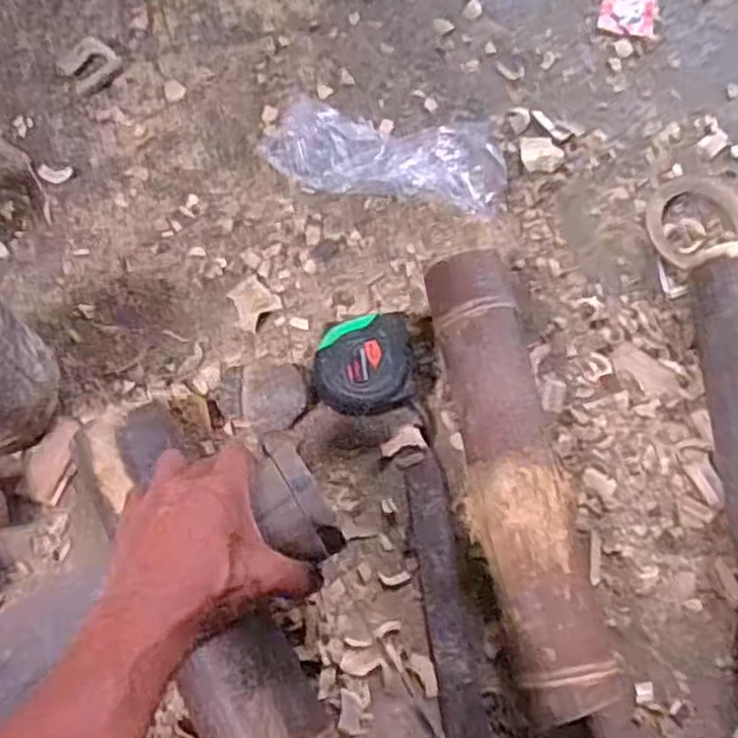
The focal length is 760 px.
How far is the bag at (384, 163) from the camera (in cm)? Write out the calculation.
Edges: (264, 139), (507, 175)
Physical span ~ 22.3 cm
Span in the image = sqrt((507 - 264)**2 + (175 - 139)**2) = 246 px
Depth = focal length * physical span / span in the image = 760 * 22.3 / 246 = 68.9 cm
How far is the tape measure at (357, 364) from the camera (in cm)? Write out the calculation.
Edges: (312, 366), (415, 366)
Physical span ~ 8.4 cm
Span in the image = 415 - 312 = 103 px
Depth = focal length * physical span / span in the image = 760 * 8.4 / 103 = 62.0 cm
